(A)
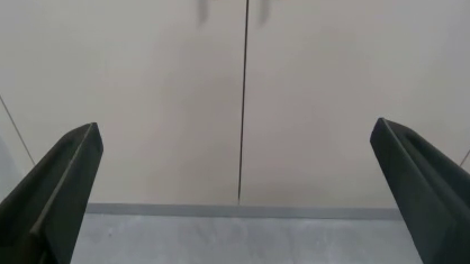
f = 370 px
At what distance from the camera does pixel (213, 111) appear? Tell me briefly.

The z-distance from the camera to pixel (213, 111) is 0.571 metres.

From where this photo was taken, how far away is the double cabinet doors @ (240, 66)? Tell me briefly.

Looking through the camera, the double cabinet doors @ (240, 66) is about 0.517 metres away.

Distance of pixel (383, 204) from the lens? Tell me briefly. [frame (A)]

Seen from the camera, pixel (383, 204) lies at a depth of 0.726 metres.

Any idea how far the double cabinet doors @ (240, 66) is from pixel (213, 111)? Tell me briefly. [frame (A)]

The 3D distance between the double cabinet doors @ (240, 66) and pixel (213, 111) comes to 0.089 metres.

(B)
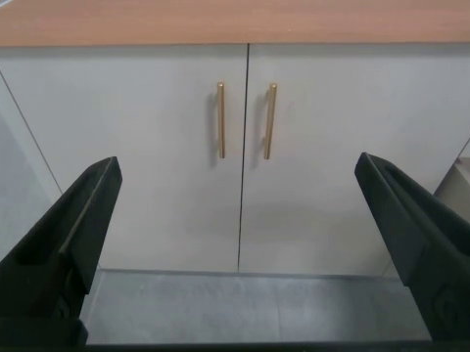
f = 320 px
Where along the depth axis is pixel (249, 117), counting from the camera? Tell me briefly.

From where the picture was taken, pixel (249, 117) is about 0.518 metres away.

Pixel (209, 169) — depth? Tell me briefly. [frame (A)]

From the lens, pixel (209, 169) is about 0.658 metres away.

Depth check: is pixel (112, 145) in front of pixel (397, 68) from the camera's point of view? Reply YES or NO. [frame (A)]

NO

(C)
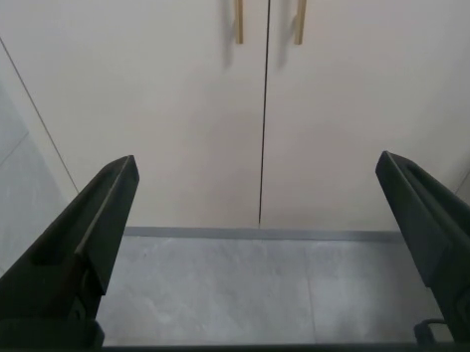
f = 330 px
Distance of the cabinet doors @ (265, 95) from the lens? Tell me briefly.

The cabinet doors @ (265, 95) appears at a camera distance of 0.503 metres.

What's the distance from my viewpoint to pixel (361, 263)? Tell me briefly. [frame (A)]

The distance from the camera to pixel (361, 263) is 0.740 metres.

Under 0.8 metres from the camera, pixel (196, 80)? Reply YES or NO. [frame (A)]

YES

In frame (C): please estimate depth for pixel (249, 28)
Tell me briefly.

Measured from the camera, pixel (249, 28) is 0.430 metres away.

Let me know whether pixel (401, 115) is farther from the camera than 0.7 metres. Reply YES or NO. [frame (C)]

NO

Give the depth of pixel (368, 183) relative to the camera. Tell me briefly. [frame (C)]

The range from the camera to pixel (368, 183) is 0.619 metres.

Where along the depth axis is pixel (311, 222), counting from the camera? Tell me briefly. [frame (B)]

Seen from the camera, pixel (311, 222) lies at a depth of 0.712 metres.

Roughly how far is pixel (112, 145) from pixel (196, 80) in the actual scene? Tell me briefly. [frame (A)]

Pixel (112, 145) and pixel (196, 80) sit about 0.197 metres from each other.

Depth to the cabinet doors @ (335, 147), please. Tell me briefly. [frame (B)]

The cabinet doors @ (335, 147) sits 0.561 metres from the camera.

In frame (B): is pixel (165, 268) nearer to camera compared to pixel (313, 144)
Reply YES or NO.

NO

